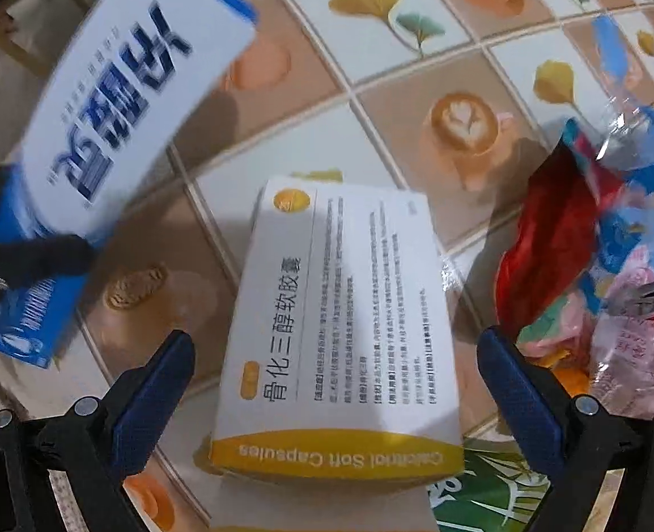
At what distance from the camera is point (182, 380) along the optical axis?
0.104 metres

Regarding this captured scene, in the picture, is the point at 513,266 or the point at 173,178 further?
the point at 173,178

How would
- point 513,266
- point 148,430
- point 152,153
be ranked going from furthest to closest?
point 513,266 > point 152,153 > point 148,430

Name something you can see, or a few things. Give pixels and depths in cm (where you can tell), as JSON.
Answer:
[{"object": "green packet", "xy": [484, 502]}, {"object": "red foil bag", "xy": [546, 236], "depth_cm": 14.8}, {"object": "counter", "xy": [394, 100], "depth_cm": 18.2}]

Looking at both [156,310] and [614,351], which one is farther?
[156,310]

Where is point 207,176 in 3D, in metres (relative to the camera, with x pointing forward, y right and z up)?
(0.180, -0.066, 0.049)

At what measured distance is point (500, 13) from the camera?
184 millimetres

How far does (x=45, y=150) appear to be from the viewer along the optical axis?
0.294 feet

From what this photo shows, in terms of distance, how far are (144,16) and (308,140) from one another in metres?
0.115

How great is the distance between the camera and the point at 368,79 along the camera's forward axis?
182 millimetres

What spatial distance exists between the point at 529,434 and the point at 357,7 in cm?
24.0

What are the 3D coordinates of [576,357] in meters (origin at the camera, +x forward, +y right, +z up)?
(0.146, 0.132, -0.052)

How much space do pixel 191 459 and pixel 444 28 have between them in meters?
0.321

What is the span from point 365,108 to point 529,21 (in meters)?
0.166

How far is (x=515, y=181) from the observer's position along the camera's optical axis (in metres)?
0.184

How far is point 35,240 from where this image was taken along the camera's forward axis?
0.323ft

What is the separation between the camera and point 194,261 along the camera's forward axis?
0.594ft

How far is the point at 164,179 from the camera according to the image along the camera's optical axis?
7.04 inches
